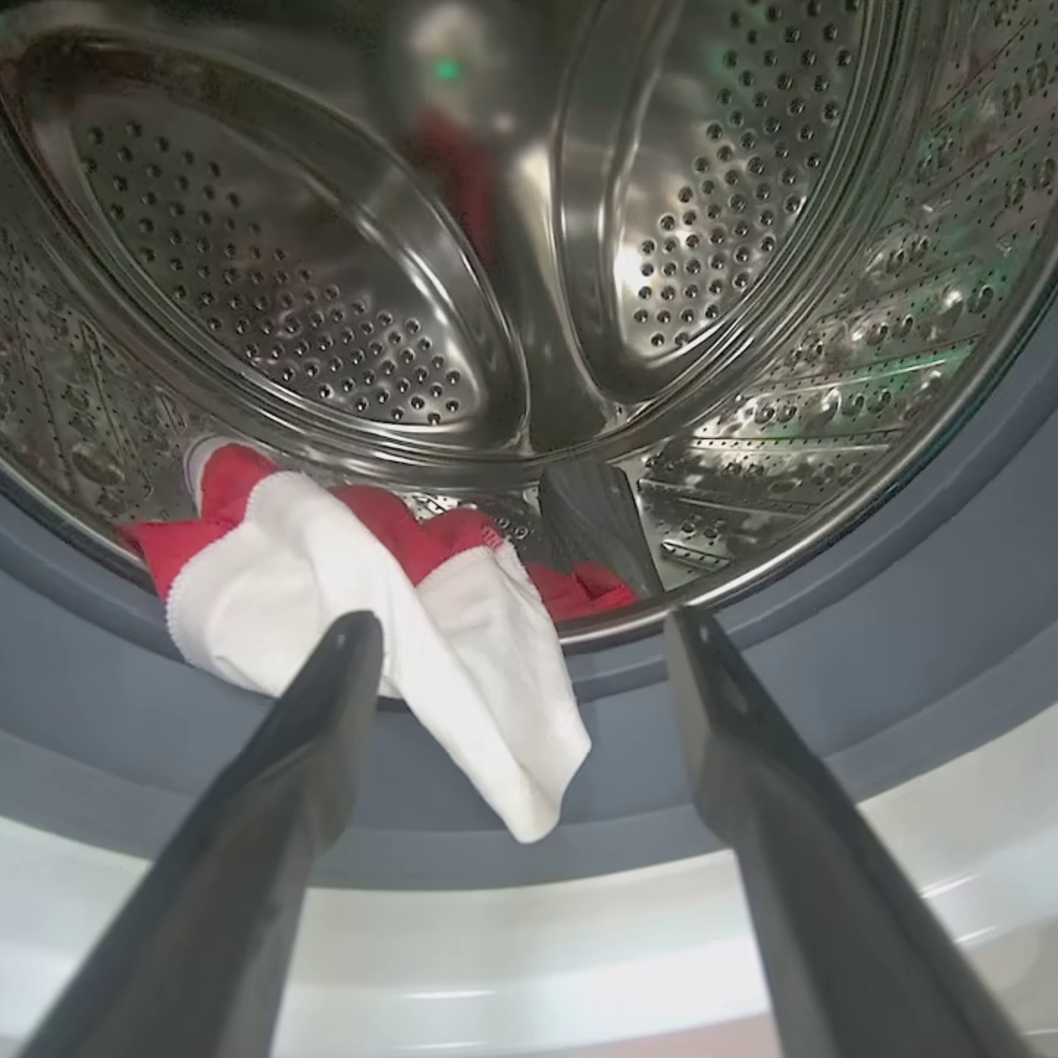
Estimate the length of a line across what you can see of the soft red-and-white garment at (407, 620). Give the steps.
Actual size: about 12.6 cm
Opposite edges: (200, 508), (577, 713)
Size in the image = sqrt((577 - 200)^2 + (713 - 508)^2) = 429 px
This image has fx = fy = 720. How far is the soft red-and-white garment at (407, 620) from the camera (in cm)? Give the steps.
Depth = focal length * actual size / size in the image = 720 * 12.6 / 429 = 21.1 cm
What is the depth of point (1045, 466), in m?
0.161
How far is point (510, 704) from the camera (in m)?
0.198
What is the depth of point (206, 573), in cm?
19.8
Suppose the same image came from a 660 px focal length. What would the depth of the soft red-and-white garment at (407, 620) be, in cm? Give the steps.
Depth = focal length * actual size / size in the image = 660 * 12.6 / 429 = 19.4 cm
